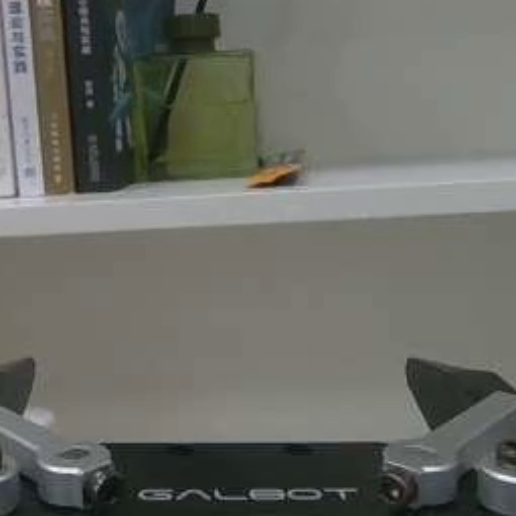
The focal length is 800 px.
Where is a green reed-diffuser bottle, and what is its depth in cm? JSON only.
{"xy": [199, 130], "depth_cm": 56.7}
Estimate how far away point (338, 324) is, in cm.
69.6
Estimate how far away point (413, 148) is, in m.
0.67
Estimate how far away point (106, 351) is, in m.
0.72
